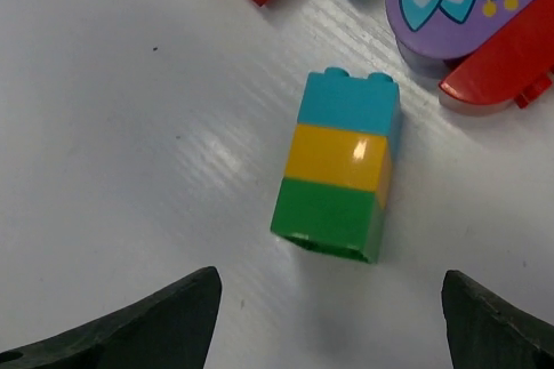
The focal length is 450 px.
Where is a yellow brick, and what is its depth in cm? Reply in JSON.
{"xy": [327, 155], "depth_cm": 14.3}
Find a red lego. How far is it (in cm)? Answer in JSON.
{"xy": [545, 41], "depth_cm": 13.2}
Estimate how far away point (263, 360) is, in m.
0.198
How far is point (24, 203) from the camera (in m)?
0.218
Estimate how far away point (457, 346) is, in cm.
12.9
